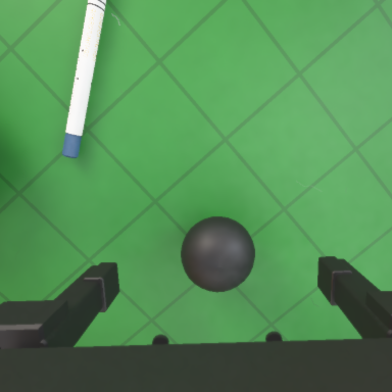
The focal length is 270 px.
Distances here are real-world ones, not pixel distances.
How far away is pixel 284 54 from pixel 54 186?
0.527 feet

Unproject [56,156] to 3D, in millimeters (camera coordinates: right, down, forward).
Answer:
(-84, -24, 174)

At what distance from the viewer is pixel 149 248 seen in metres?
0.181

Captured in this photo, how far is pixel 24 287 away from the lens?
0.190 meters

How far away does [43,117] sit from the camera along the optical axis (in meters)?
0.170

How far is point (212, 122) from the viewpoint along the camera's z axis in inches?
6.50

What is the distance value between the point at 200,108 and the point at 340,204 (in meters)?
0.109

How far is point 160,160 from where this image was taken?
171 mm

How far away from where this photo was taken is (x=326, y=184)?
16.8cm

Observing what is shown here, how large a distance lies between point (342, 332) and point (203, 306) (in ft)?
0.334

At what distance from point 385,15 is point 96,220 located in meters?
0.214

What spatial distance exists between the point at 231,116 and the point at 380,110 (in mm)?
93

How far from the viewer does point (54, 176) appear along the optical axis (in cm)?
17.6

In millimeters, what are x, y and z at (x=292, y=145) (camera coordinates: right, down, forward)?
(61, -32, 165)

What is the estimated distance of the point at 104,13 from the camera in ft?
0.519

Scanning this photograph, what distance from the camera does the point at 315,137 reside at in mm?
163

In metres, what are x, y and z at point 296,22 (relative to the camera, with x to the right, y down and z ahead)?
(0.059, -0.101, 0.153)
